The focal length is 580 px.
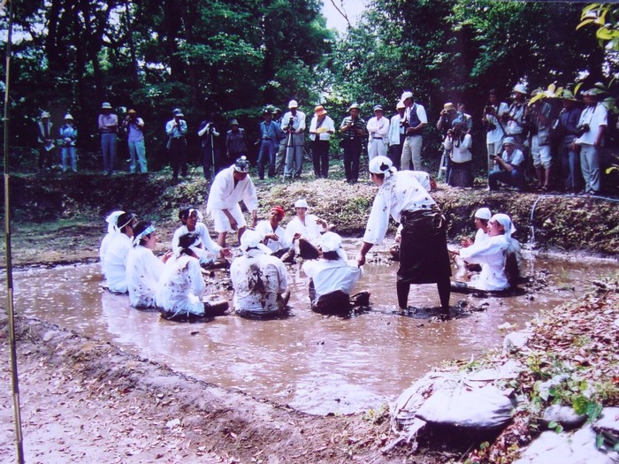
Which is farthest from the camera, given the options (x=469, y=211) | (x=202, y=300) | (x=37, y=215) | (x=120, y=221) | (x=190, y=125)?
(x=190, y=125)

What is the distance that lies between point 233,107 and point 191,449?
18.6 meters

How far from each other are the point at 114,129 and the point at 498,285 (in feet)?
41.9

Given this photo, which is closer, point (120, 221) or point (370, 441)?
point (370, 441)

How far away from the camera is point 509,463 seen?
10.3ft

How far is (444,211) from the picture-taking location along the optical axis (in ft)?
42.0

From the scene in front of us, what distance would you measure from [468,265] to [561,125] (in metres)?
3.86

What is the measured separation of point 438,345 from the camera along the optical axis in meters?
6.19

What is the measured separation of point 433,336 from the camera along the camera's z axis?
6.50 meters

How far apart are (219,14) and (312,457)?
18.7 meters

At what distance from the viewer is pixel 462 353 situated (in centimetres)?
582

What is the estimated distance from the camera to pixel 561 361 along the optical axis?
3.73m

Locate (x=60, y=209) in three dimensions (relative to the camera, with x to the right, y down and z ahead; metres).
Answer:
(-7.57, -0.70, 17.56)

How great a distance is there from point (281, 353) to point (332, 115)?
16437 mm

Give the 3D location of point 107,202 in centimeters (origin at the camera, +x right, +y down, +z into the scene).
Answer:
(-619, -89, 1770)

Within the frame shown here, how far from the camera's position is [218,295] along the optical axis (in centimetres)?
893

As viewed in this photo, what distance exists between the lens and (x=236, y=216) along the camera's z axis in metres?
11.2

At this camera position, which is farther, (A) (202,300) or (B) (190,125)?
(B) (190,125)

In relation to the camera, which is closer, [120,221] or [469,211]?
[120,221]

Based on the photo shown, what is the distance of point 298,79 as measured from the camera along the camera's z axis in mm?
21875

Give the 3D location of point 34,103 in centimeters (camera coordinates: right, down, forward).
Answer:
(-999, -467, 2102)

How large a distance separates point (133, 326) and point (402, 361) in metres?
3.55

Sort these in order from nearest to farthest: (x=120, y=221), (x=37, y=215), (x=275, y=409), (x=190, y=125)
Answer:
1. (x=275, y=409)
2. (x=120, y=221)
3. (x=37, y=215)
4. (x=190, y=125)
